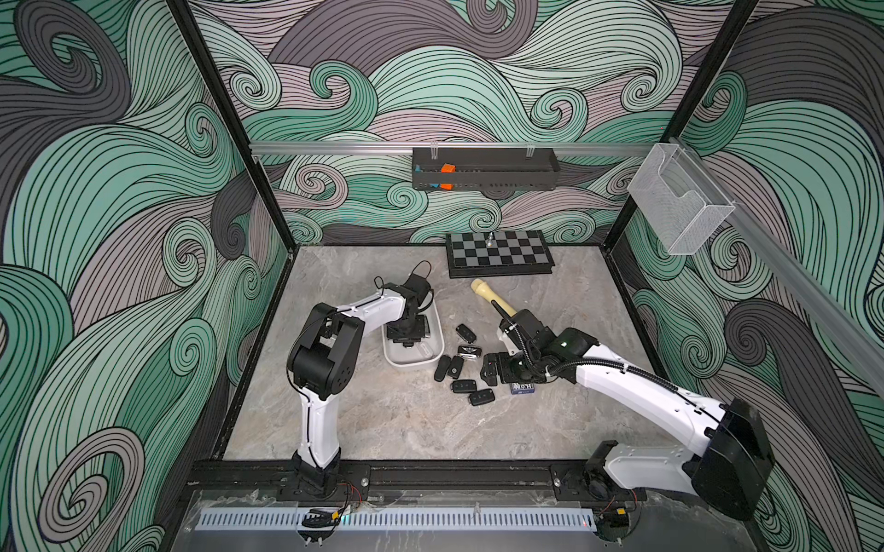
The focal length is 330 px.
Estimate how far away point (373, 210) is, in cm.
118.3
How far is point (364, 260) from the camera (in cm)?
120.1
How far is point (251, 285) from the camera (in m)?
1.020
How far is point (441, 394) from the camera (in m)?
0.885
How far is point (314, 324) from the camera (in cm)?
54.7
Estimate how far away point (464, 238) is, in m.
1.211
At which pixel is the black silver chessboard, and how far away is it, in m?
(490, 254), 1.157 m
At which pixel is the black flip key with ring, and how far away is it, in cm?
(462, 329), 99.9 cm
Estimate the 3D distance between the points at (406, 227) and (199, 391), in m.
0.760
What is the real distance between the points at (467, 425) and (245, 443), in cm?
54.0
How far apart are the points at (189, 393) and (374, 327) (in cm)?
49.5
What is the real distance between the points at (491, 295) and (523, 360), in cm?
40.5
